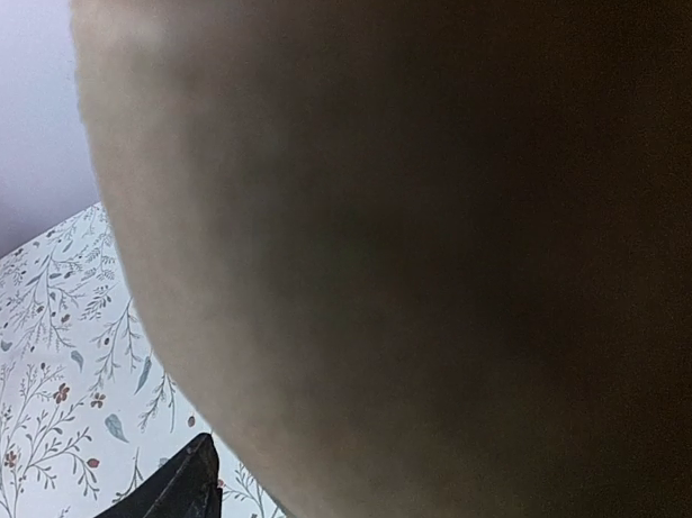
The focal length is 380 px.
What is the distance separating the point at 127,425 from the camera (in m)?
0.23

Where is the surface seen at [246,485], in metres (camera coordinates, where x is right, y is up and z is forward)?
(-0.058, -0.132, 0.191)

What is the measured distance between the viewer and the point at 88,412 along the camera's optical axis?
0.767ft

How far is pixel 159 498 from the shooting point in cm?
6.2

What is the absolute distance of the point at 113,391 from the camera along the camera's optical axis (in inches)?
9.78

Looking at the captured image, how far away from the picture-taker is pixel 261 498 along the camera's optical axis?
0.609ft

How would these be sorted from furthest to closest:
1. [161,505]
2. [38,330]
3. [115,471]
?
[38,330] > [115,471] > [161,505]

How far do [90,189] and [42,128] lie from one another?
0.13m

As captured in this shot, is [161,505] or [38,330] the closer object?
[161,505]

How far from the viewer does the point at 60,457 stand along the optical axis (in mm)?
203

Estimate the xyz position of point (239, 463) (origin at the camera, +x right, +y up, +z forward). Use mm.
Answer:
(-65, -124, 203)

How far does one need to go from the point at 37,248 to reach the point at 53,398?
304 mm

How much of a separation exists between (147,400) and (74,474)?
0.273 ft

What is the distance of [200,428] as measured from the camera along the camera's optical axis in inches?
8.79

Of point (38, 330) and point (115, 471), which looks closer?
point (115, 471)

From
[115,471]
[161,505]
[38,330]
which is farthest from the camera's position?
[38,330]

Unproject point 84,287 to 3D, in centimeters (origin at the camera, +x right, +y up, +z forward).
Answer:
(-28.4, -3.1, 35.1)

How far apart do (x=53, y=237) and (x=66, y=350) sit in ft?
0.86

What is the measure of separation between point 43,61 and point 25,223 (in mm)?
254

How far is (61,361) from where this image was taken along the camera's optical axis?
0.27 metres

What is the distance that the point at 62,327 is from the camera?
1.010 feet
